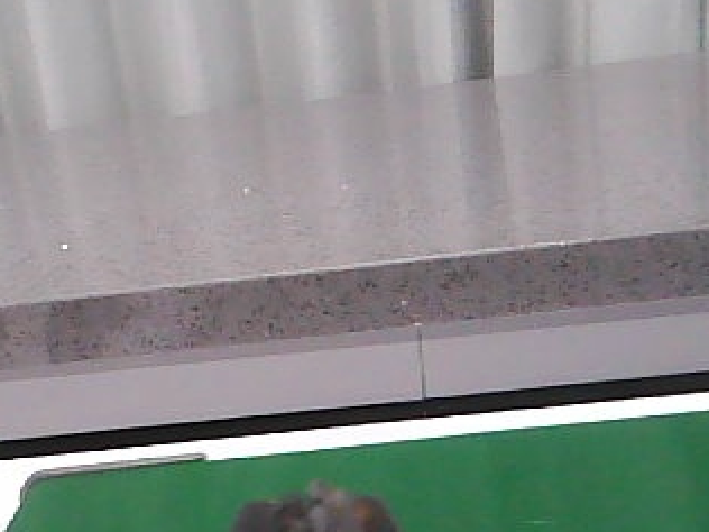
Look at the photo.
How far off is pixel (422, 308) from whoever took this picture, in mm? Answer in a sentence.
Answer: The depth of pixel (422, 308) is 608mm.
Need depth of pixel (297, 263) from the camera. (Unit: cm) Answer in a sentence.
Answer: Pixel (297, 263) sits 61.7cm from the camera.
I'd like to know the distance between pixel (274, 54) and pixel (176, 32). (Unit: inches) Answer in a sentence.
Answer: The vector from pixel (274, 54) to pixel (176, 32) has a length of 4.1in.
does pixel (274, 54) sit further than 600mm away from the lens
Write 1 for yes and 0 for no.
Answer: 1
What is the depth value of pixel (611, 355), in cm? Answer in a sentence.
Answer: Pixel (611, 355) has a depth from the camera of 62.5cm.
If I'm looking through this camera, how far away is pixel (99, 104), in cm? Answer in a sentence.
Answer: Pixel (99, 104) is at a depth of 115.7cm.
